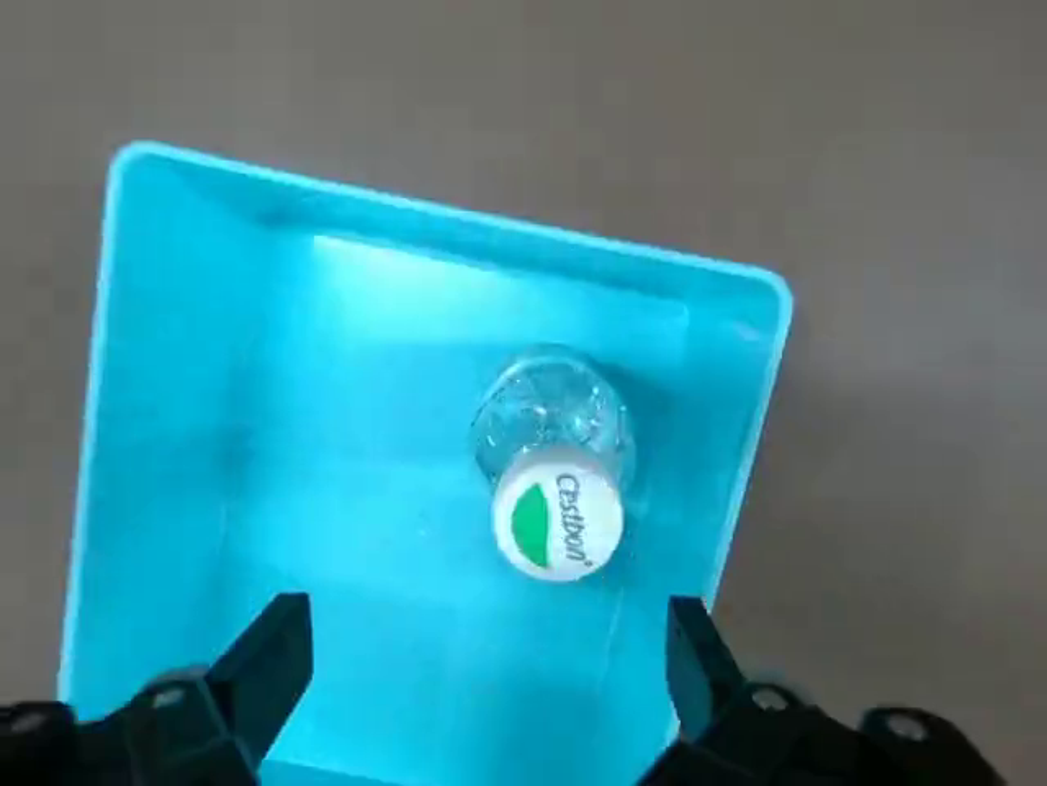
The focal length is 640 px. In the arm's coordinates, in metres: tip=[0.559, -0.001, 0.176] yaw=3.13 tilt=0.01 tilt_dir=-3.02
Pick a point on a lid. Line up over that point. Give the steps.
Lid: pixel (558, 503)
Going straight down, the gripper lands at: (513, 456)
Error right in the image: about 0.017 m
Error up in the image: about 0.028 m, after correcting for the viewing angle (in raw pixels, the point is below the landing spot)
Image right, in the arm's axes = (cos(yaw), sin(yaw)) = (cos(3.13), sin(3.13)) = (-1.000, 0.012)
Image up, in the arm's axes = (-sin(yaw), cos(yaw)) = (-0.012, -1.000)
Move = error right * image right + error up * image up = 0.017 * (-1.000, 0.012) + 0.028 * (-0.012, -1.000) = (-0.017, -0.028) m
Target = tip + move = (0.559, -0.001) + (-0.017, -0.028) = (0.542, -0.029) m
Distance to move = sqrt((-0.017)^2 + (-0.028)^2) = 0.033 m
Already lined up (within 0.02 m)? 0.033 >= 0.02, so no
